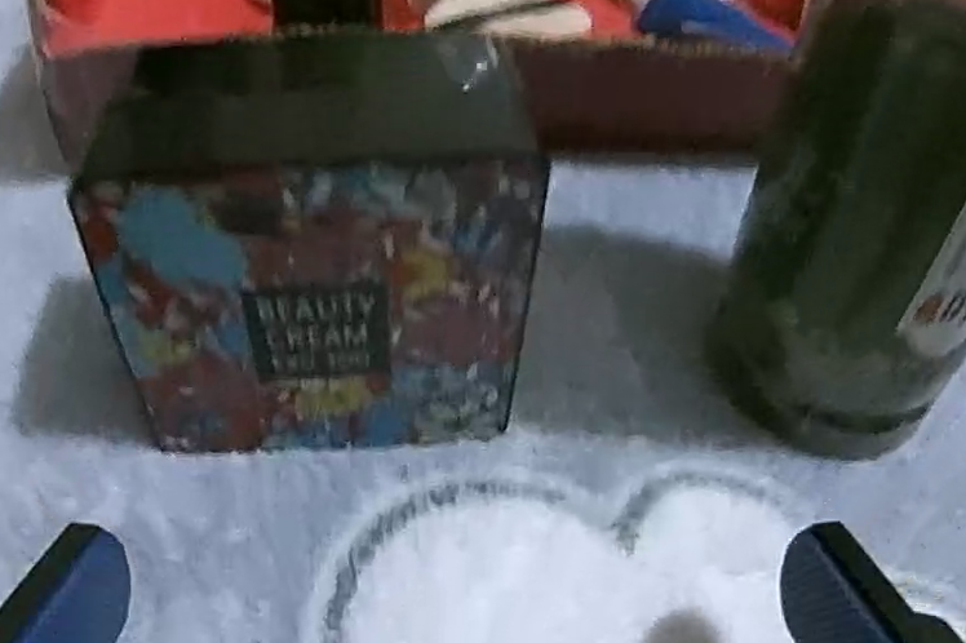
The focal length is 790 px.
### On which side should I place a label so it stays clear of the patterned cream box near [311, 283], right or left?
right

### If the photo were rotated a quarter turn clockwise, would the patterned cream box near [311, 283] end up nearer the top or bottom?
top

